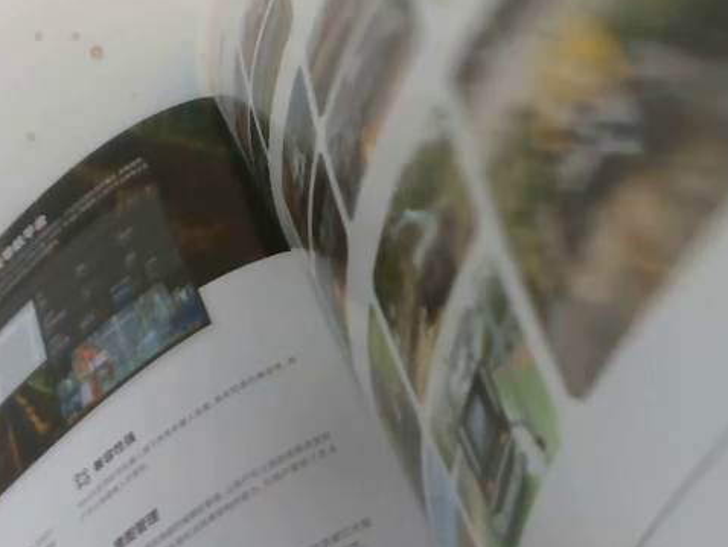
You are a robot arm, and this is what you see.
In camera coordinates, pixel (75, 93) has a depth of 0.355 m.
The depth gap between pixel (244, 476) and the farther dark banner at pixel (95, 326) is 0.061 m.
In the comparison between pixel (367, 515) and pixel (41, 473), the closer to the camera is pixel (367, 515).
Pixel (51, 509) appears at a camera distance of 0.302 m.
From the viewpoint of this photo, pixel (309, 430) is 0.269 m away.
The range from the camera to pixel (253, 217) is 0.329 m.
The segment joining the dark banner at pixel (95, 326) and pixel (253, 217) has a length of 0.069 m.
